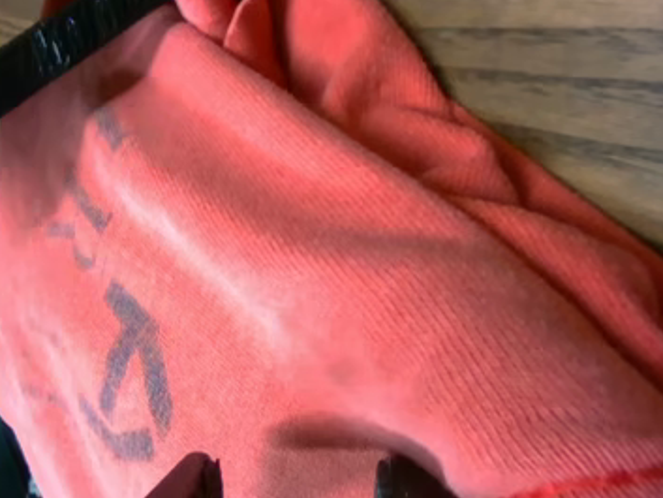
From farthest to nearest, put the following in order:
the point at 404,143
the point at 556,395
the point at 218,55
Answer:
1. the point at 218,55
2. the point at 404,143
3. the point at 556,395

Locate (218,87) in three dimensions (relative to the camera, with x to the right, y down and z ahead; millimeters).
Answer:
(-22, -31, 116)

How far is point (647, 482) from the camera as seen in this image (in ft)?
0.213

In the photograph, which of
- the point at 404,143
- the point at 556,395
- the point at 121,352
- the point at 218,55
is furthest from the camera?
the point at 121,352

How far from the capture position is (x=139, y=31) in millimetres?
138

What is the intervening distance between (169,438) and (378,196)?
73mm

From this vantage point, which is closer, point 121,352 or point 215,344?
point 215,344

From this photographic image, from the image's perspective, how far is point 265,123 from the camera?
0.107 m

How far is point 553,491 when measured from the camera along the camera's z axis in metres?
0.068

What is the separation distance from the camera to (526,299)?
78 mm

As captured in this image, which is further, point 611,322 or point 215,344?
point 215,344

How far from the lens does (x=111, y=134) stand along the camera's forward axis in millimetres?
135

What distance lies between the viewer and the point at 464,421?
0.075 meters

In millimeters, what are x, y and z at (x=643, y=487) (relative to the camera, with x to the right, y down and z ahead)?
(33, 25, 65)

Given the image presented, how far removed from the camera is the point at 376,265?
8.6 cm

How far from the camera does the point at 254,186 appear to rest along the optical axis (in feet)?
0.346

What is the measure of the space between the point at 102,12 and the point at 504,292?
93 mm

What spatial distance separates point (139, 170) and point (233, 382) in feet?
0.158

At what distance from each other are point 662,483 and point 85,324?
0.425ft

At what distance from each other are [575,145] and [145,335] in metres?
0.094

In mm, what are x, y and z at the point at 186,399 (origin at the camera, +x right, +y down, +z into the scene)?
(-29, 31, 122)

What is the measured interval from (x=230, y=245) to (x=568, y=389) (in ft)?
0.192
